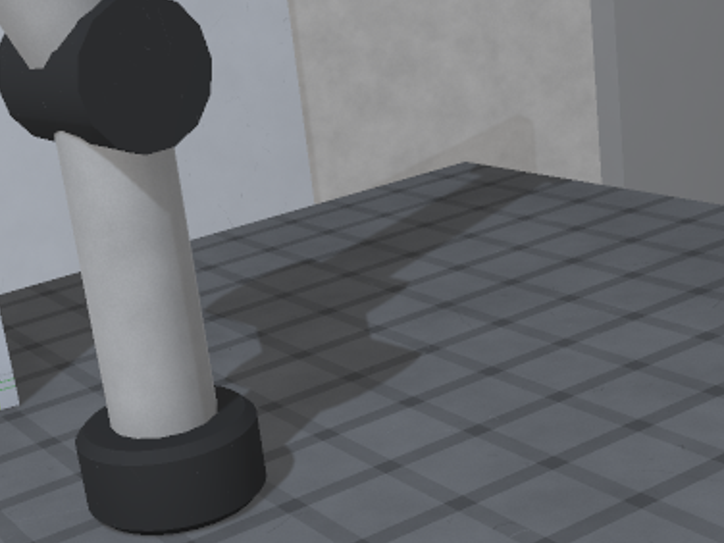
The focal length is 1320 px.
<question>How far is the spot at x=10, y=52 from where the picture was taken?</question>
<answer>0.47 metres</answer>
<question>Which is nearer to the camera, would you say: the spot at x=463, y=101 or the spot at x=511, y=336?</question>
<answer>the spot at x=511, y=336</answer>
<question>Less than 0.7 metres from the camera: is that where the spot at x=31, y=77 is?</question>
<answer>yes</answer>
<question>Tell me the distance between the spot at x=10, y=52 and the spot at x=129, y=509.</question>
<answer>0.17 metres</answer>
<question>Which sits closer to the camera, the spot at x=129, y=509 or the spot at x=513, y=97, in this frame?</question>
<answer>the spot at x=129, y=509</answer>
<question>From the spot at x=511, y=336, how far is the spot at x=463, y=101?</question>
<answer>2.26 metres</answer>
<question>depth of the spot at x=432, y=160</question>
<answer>2.90 metres</answer>
